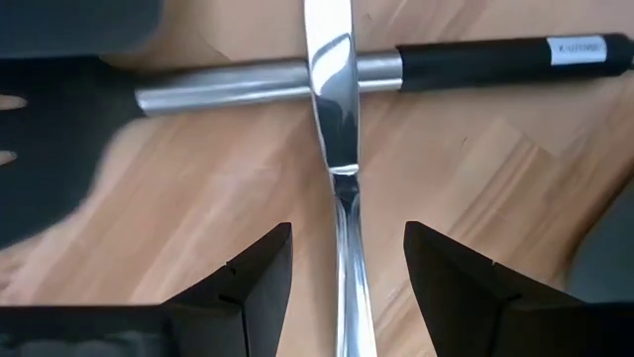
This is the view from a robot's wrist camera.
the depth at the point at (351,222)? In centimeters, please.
14.0

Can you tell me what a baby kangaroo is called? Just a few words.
A joey

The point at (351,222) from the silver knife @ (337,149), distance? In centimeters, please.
3.3

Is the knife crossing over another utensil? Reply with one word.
Yes

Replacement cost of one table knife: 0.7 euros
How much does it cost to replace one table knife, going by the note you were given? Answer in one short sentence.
Replacing one table knife costs 0.7 euros.

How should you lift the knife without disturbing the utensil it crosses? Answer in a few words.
Grip its handle, lift straight up

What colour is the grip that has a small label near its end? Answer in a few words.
Black with a pale label

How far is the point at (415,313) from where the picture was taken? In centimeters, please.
15.3

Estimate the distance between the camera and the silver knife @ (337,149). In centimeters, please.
13.1

